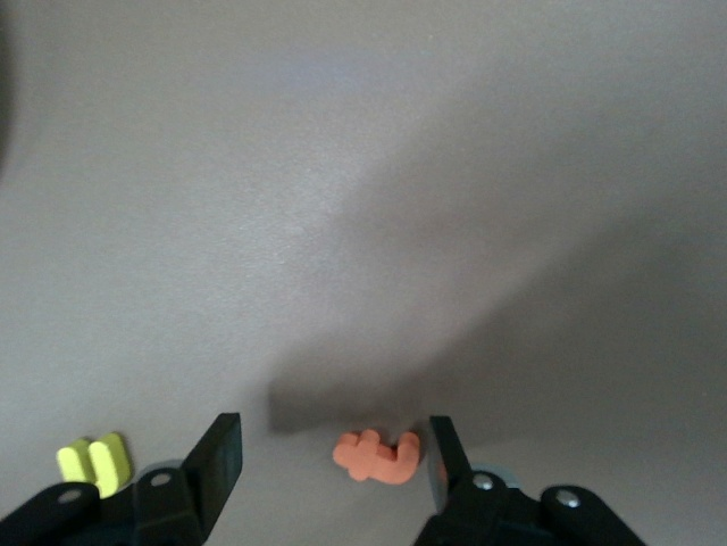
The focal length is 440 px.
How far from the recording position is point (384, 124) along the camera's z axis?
151 millimetres

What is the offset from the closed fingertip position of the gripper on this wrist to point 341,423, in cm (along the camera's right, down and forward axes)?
(0.1, -0.3, 0.3)

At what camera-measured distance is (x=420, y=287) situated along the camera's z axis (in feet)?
0.51

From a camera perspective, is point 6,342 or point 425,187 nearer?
point 425,187

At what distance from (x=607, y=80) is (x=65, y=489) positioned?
0.632 ft

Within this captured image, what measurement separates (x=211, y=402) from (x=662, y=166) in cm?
18.1

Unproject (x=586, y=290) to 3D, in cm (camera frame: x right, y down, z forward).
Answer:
(7.5, 0.5, 14.9)

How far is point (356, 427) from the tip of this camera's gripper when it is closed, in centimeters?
0.8

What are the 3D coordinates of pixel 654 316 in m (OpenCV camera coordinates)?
(0.097, 0.014, 0.147)

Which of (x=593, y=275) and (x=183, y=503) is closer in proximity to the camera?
(x=183, y=503)

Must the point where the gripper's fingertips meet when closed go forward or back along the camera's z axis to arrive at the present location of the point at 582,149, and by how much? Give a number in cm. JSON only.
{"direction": "back", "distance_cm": 2.0}

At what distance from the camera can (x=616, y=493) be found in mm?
156

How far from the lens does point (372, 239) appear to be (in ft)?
0.51

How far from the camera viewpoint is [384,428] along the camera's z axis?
6.47 inches

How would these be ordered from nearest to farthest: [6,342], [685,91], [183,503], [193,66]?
[183,503]
[685,91]
[193,66]
[6,342]

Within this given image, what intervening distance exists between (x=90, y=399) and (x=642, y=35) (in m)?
0.24

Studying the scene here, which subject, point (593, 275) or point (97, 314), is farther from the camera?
point (97, 314)

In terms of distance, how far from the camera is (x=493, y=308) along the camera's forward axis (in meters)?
0.15

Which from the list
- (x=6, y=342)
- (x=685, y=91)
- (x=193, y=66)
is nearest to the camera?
(x=685, y=91)

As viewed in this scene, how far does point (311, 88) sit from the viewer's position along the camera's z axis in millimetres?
153

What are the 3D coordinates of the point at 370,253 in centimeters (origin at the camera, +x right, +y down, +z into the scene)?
(0.2, -0.8, 15.7)

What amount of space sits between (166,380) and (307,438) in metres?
0.06

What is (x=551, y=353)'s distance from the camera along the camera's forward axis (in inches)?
6.01

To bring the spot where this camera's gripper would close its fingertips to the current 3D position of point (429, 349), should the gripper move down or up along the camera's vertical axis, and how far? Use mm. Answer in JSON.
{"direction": "up", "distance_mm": 33}

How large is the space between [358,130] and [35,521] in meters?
0.14

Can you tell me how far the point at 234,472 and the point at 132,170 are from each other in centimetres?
11.7

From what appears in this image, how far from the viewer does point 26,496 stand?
19.1 centimetres
